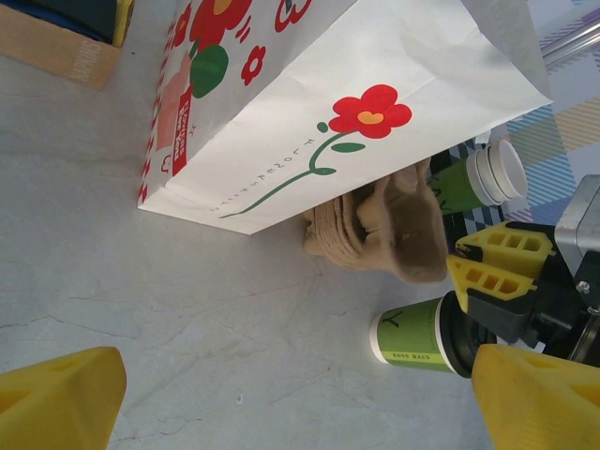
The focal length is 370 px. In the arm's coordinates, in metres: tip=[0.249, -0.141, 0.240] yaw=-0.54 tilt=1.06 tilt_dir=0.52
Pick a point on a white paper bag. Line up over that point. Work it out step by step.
White paper bag: at (309, 112)
Where the gripper would land: (78, 379)
Offset right in the image ≈ 0.038 m
Offset up in the image ≈ 0.122 m
Image right, in the arm's axes = (cos(yaw), sin(yaw)) = (cos(-0.54), sin(-0.54)) = (0.858, -0.514)
Image up, in the arm's axes = (-sin(yaw), cos(yaw)) = (0.514, 0.858)
Move = offset right · image right + offset up · image up = 0.038 · (0.858, -0.514) + 0.122 · (0.514, 0.858) = (0.095, 0.085) m
Goal = tip + move = (0.249, -0.141) + (0.095, 0.085) = (0.344, -0.056) m
Length of the move = √(0.095² + 0.085²) = 0.127 m
Already lined up (within 0.02 m)? 0.127 ≥ 0.02, so no
